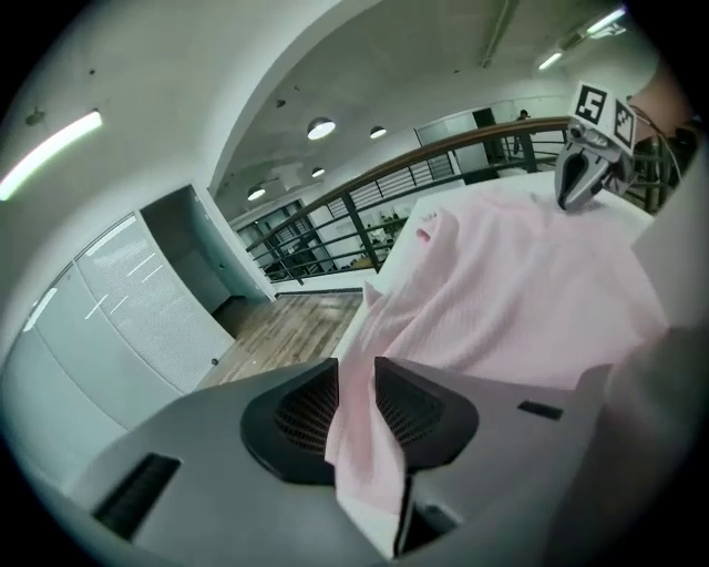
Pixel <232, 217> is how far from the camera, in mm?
approx. 4409 millimetres
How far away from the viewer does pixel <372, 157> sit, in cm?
approx. 589.4 centimetres
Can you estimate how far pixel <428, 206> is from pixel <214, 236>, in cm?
approx. 320.1 centimetres
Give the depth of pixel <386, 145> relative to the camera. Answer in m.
approx. 5.402 metres
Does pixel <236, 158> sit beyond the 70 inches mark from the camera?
yes
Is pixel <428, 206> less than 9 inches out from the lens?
no
